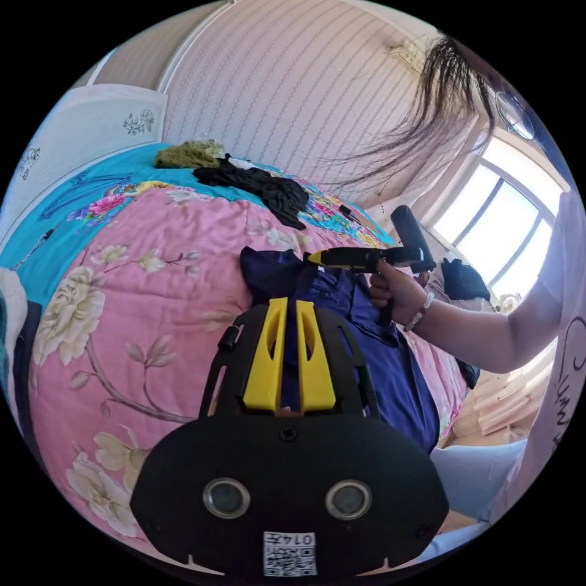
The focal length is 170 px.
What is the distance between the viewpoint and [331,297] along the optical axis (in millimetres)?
434

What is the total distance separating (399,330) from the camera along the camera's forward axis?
18.46 inches

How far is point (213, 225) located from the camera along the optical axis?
0.392m

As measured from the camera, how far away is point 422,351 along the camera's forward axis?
474mm

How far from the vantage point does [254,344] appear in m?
0.084

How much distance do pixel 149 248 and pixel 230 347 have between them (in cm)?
34.5

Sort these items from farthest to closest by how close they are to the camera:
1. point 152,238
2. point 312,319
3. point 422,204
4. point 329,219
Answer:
point 422,204
point 329,219
point 152,238
point 312,319

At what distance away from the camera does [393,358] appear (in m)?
0.386

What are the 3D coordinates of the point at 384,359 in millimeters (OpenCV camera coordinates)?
(214, 144, 370)

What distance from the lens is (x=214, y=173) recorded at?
1.952 ft

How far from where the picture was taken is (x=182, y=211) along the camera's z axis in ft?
1.229

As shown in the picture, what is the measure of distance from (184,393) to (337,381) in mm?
194

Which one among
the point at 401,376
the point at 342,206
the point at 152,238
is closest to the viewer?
the point at 152,238

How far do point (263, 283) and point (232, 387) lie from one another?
10.02 inches

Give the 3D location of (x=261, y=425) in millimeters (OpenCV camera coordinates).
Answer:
(-11, 42, 48)

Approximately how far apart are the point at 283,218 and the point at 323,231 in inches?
8.24

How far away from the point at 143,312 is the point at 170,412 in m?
0.151

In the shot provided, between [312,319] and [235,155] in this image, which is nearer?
[312,319]

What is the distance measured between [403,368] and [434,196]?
233.7 cm

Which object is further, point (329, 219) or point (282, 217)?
point (329, 219)

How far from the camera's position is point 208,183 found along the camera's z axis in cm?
56.9

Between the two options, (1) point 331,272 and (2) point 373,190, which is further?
(2) point 373,190

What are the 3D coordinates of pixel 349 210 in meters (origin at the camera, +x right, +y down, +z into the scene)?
(0.426, -0.700, 1.222)
